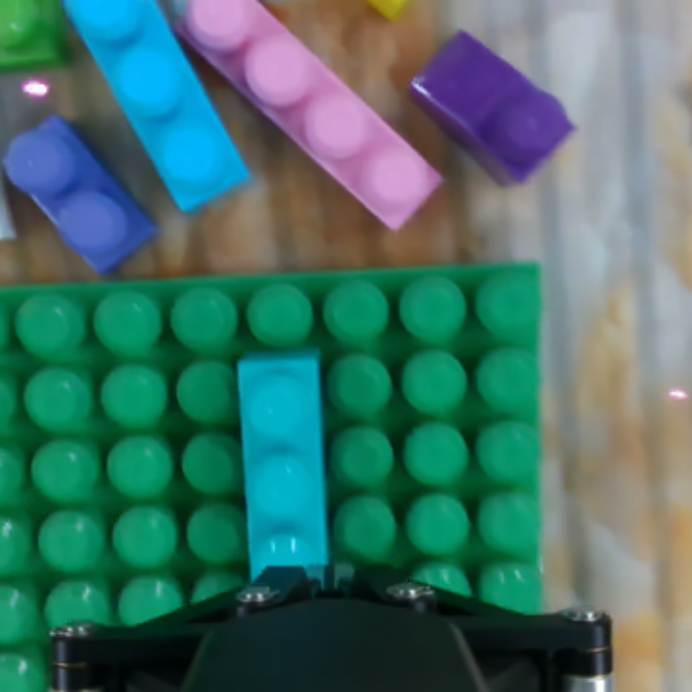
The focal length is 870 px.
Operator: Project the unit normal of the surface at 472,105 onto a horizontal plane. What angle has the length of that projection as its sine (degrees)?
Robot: 29
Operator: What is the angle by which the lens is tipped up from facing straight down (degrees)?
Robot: 8
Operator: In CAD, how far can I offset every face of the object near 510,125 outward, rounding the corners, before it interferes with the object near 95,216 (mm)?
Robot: 122
